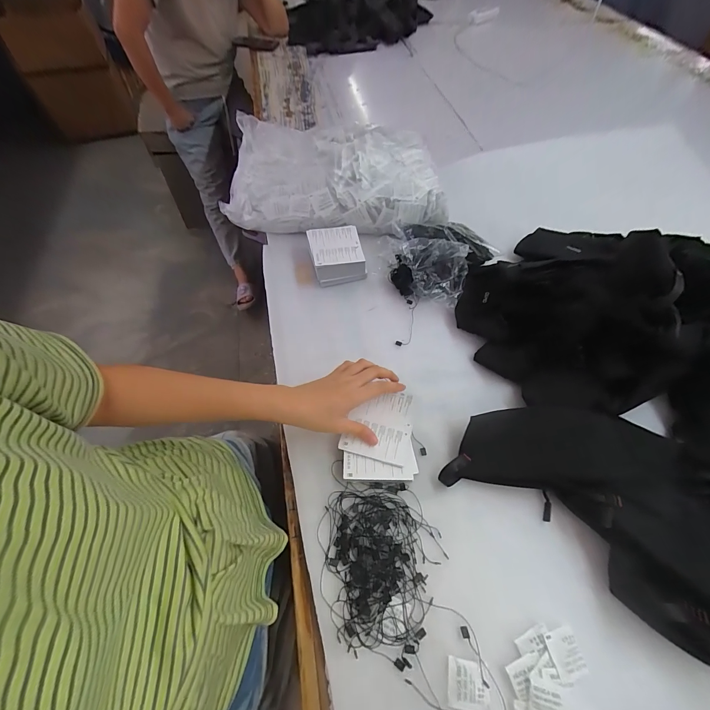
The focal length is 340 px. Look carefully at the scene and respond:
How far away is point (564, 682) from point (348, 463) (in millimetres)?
308

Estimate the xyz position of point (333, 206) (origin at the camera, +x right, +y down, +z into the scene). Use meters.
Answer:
(-0.041, -0.286, 0.644)

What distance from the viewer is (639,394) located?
47.4 centimetres

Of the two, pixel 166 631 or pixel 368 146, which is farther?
pixel 368 146

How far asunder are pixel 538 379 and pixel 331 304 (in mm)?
361

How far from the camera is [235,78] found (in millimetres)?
1444

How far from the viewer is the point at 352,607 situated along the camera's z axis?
0.367 m

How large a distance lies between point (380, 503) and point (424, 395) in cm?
17.6

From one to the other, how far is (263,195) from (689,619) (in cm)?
82.9

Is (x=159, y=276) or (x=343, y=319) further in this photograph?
(x=159, y=276)

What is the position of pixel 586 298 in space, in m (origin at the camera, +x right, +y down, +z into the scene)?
(0.321, -0.079, 0.464)

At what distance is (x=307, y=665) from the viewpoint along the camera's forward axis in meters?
0.348

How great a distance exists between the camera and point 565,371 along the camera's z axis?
1.621 feet

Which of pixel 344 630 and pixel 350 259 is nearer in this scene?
pixel 344 630

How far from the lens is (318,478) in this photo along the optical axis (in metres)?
0.435

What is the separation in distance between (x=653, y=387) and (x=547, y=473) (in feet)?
0.695

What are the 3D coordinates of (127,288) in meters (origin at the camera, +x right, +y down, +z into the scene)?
(-1.165, -0.342, 1.716)

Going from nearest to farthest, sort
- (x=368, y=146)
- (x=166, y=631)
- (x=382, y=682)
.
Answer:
(x=166, y=631) → (x=382, y=682) → (x=368, y=146)

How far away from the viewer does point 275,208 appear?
632 millimetres

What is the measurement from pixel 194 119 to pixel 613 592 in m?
1.668

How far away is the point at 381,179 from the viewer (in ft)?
2.174

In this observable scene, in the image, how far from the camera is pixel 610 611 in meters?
0.377

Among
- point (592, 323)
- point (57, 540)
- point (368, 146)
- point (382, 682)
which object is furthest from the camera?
point (368, 146)
